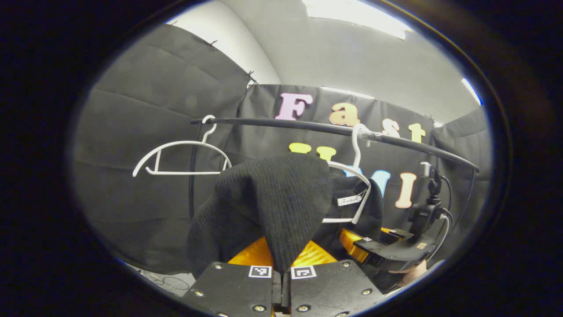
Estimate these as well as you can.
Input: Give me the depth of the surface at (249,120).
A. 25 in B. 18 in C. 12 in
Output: C.
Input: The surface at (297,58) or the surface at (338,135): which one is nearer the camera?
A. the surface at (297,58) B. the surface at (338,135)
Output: B.
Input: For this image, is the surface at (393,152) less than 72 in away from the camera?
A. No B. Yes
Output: B.
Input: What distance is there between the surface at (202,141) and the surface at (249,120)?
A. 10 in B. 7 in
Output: B.
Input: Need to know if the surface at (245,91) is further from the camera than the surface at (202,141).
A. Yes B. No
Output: A.
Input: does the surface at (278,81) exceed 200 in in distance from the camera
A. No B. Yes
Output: A.
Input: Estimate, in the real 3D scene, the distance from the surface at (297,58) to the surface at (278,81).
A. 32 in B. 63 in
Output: A.
